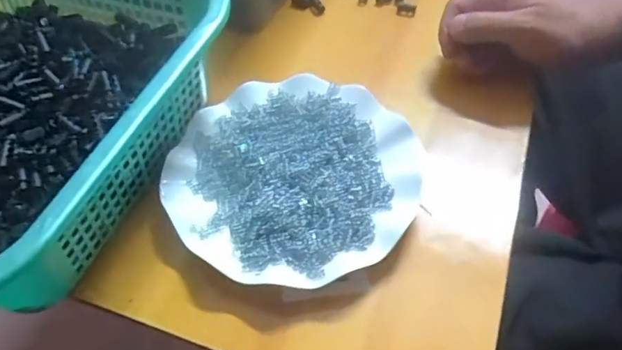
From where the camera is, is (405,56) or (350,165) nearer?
(350,165)

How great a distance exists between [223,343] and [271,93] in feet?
0.659

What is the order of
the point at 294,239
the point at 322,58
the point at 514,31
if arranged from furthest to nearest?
the point at 322,58 → the point at 514,31 → the point at 294,239

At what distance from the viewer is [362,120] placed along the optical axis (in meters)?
0.409

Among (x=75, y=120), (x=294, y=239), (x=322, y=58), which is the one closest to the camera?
(x=294, y=239)

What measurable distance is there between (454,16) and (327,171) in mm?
173

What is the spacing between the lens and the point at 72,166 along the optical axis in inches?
13.89

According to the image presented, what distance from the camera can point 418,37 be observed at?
563 millimetres

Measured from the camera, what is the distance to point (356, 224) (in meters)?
0.353

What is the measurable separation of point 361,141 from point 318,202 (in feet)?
0.222

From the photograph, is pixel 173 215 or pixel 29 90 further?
pixel 29 90

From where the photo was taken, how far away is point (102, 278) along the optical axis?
358mm

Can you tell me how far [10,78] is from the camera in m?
0.409

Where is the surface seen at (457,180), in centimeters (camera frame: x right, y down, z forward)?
(10.9, 0.4, 39.1)

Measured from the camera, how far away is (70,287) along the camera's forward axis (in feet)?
1.125

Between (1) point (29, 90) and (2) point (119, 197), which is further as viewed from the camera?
(1) point (29, 90)

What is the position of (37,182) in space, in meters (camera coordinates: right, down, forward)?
(-0.186, 0.005, 0.345)

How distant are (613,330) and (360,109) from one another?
237 mm

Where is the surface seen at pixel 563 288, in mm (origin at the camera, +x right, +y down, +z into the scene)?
(191, 86, 398)

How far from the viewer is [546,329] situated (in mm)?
375

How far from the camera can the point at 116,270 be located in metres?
0.364

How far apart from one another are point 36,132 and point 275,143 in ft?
0.571

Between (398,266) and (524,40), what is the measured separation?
0.696 ft
